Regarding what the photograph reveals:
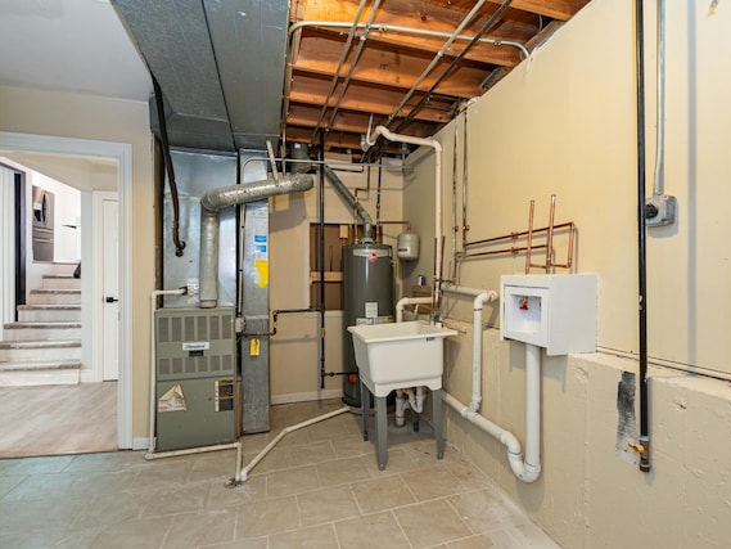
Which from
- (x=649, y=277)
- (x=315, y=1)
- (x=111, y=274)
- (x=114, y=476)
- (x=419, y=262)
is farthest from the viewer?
(x=111, y=274)

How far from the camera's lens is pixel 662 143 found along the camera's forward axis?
1.19 meters

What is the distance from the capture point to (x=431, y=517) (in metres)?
1.76

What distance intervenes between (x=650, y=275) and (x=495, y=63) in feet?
5.30

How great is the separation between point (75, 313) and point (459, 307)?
519 cm

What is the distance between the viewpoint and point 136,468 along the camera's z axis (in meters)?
2.25

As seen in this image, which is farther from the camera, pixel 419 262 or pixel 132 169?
pixel 419 262

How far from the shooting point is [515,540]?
1597mm

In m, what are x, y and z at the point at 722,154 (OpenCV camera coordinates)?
(1.10, -0.37, 1.04)

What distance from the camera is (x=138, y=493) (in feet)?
6.55

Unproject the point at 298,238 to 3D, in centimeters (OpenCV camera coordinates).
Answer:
(-68, -37, 349)

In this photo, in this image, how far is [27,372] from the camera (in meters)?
3.90

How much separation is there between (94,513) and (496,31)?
348cm

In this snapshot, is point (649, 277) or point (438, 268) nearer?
point (649, 277)

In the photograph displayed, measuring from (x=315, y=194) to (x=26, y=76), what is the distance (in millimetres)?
2162

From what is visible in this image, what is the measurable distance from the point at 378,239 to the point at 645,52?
254cm

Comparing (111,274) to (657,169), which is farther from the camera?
(111,274)

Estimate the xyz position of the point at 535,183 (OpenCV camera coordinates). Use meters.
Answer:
(0.90, -0.49, 1.81)

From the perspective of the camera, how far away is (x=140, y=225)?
2522 mm

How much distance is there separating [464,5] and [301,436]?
10.0ft

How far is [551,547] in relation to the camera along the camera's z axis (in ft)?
5.08

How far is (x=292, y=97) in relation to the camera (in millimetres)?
2503

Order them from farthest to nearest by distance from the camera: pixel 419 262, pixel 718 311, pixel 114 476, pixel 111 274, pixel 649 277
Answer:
1. pixel 111 274
2. pixel 419 262
3. pixel 114 476
4. pixel 649 277
5. pixel 718 311
